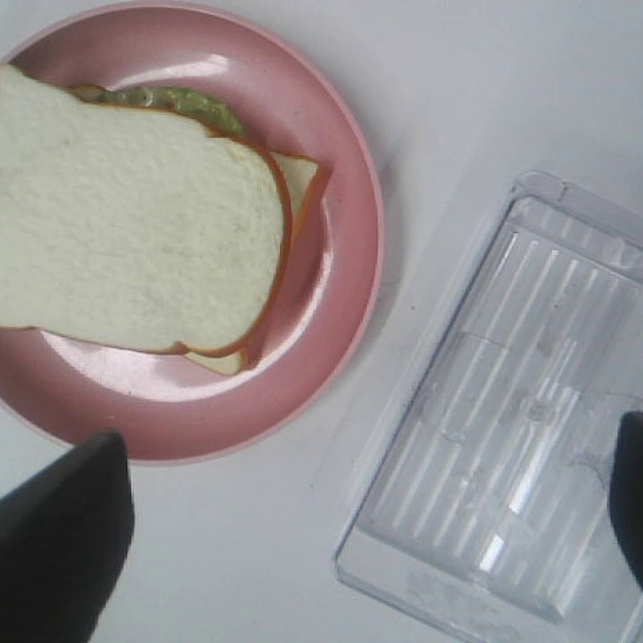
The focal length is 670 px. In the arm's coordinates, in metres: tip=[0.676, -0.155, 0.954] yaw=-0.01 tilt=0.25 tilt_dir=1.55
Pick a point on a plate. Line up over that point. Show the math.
Plate: pixel (335, 336)
Where the gripper would land: (349, 319)
Offset right in the picture ~ -0.007 m
Offset up in the picture ~ -0.009 m
Picture right, in the arm's axes = (cos(yaw), sin(yaw)) = (cos(-0.01), sin(-0.01)) = (1.000, -0.010)
Picture up, in the arm's axes = (-sin(yaw), cos(yaw)) = (0.010, 1.000)
Move = offset right * picture right + offset up * picture up = -0.007 * (1.000, -0.010) + (-0.009) * (0.010, 1.000) = (-0.007, -0.009) m
Target = tip + move = (0.676, -0.155) + (-0.007, -0.009) = (0.669, -0.164) m
Length of the move = sqrt((-0.007)**2 + (-0.009)**2) = 0.011 m
Lined up before moving (within 0.02 m)? 0.011 < 0.02, so yes
